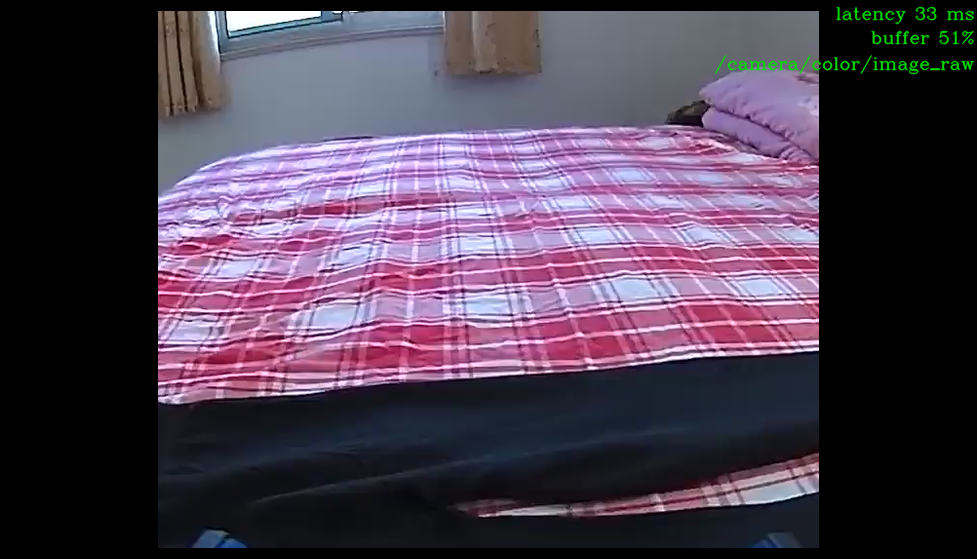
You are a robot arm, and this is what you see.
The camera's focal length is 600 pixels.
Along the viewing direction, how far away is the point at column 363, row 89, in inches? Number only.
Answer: 86.5
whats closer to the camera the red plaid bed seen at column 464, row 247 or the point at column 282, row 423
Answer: point at column 282, row 423
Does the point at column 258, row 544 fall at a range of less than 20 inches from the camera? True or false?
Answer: True.
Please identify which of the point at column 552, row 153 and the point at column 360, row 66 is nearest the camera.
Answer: point at column 552, row 153
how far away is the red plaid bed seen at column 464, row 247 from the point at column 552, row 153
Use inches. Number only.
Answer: 23.1
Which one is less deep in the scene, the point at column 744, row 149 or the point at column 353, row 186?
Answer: point at column 353, row 186
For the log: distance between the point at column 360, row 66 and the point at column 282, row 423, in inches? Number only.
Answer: 79.5
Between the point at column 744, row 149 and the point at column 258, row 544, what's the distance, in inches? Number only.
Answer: 52.9
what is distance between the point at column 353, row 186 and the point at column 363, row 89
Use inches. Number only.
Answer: 51.7
